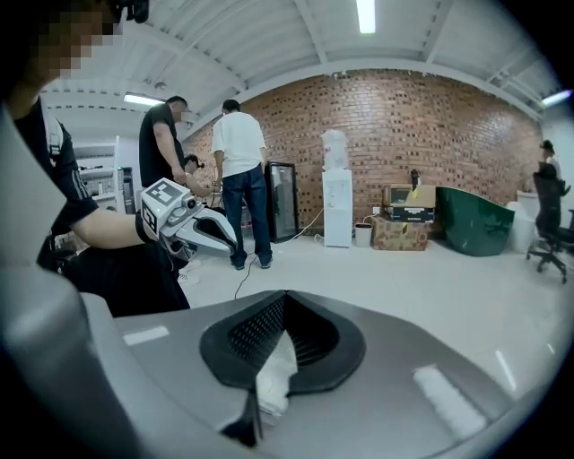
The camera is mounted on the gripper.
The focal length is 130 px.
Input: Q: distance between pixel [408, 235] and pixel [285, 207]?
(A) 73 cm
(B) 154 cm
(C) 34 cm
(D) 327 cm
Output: (B) 154 cm
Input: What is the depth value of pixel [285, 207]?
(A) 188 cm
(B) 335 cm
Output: (A) 188 cm
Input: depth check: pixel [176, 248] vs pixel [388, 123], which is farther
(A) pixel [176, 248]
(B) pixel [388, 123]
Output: (B) pixel [388, 123]
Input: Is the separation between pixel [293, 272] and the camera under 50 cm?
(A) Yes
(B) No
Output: (B) No
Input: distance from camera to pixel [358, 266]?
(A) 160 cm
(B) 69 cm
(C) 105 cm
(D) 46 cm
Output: (C) 105 cm
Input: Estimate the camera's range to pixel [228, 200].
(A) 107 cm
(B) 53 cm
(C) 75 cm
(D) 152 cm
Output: (A) 107 cm
